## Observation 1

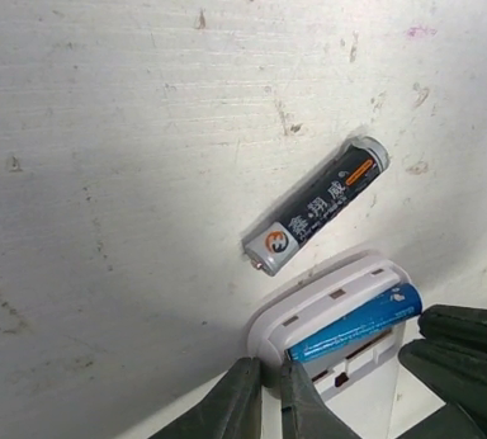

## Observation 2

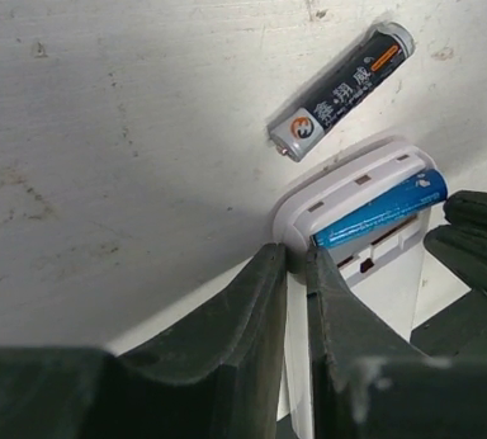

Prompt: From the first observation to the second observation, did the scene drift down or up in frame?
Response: Up

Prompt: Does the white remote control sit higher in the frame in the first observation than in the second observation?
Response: No

